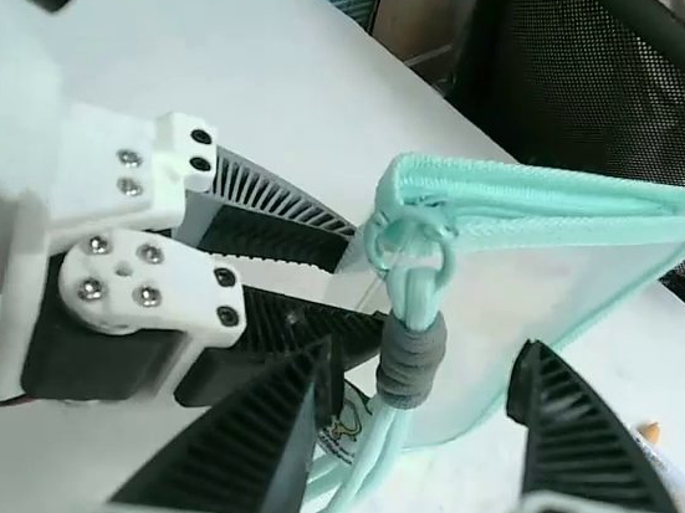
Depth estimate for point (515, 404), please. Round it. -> About 12 cm from the camera.
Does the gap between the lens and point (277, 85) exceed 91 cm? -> No
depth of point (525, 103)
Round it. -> It's about 57 cm away.
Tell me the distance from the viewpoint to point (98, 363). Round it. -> 14 cm or so.
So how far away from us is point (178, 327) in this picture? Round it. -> Somewhere near 14 cm.
